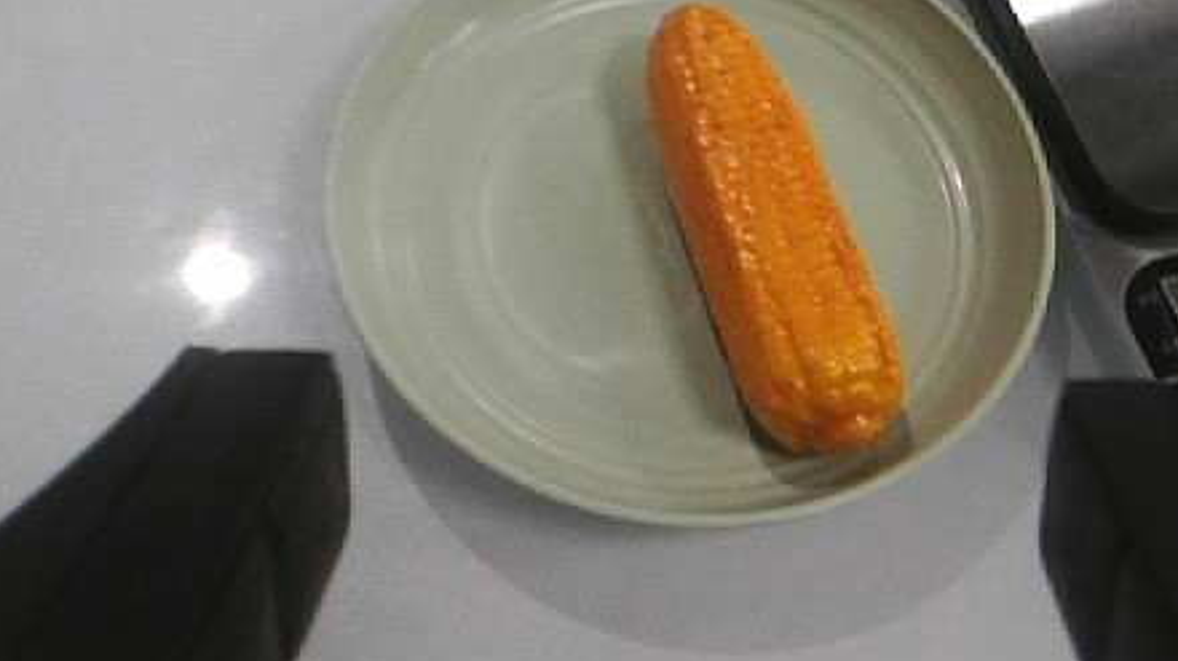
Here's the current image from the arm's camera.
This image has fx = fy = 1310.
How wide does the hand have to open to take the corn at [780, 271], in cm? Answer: 4.0 centimetres
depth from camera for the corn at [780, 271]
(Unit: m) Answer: 0.325 metres
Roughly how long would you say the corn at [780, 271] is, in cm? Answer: 13.2 centimetres
